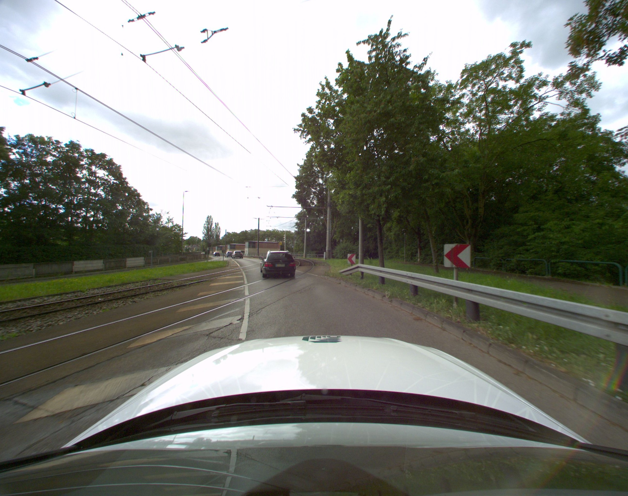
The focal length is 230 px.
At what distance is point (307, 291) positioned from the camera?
834 centimetres

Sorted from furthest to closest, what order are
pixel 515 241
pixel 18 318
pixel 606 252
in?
pixel 515 241
pixel 606 252
pixel 18 318

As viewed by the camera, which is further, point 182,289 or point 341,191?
point 341,191

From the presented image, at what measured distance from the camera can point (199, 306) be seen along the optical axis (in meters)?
6.33

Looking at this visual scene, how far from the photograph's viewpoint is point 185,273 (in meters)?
15.0

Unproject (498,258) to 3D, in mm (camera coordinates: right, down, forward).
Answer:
(11258, 702, 14723)

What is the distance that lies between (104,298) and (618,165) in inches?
1534

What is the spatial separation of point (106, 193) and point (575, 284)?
31.4 meters

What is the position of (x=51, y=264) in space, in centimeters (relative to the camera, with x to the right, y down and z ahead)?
(-1795, 116, 1580)

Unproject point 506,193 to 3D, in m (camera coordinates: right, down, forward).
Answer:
(20.01, -5.59, 25.04)

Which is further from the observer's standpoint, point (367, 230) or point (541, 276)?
point (367, 230)

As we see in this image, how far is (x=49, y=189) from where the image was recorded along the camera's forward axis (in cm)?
1645

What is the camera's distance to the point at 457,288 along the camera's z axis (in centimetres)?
453

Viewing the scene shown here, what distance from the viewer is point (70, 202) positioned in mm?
20142

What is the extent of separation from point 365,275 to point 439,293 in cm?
506

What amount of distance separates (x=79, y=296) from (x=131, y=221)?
18750 mm

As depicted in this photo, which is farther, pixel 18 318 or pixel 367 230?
pixel 367 230

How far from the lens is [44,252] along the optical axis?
17.3m

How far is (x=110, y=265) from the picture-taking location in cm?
1978

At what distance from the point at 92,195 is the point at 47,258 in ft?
19.5

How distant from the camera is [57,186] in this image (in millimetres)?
17566

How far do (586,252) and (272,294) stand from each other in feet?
45.7

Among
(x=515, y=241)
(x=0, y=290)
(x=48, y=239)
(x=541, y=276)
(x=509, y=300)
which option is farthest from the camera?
(x=48, y=239)
